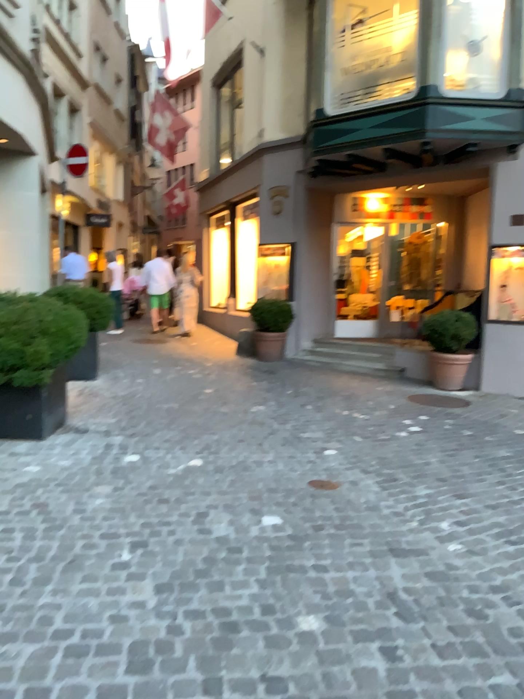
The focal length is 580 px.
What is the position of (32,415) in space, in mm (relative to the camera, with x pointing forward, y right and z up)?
(4574, -1789, -574)

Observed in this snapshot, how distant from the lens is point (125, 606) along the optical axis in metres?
2.31

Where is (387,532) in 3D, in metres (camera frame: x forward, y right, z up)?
(3.12, 0.68, -1.02)

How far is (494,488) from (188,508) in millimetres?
2048

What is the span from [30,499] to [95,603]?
118 cm

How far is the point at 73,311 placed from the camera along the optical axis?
4.73 m

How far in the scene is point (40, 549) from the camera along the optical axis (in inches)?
108

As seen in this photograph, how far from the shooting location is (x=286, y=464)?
165 inches

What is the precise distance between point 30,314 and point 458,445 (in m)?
3.64

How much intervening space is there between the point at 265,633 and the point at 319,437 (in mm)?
2848

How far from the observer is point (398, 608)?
7.80 ft

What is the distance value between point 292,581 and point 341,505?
986 mm

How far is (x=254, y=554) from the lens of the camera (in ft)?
9.19

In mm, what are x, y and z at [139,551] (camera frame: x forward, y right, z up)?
(2770, -578, -996)

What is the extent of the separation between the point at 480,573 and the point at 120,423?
320cm

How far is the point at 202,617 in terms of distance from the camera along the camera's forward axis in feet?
7.41

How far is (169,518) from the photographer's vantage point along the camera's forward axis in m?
3.15

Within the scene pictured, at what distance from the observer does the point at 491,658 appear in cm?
209
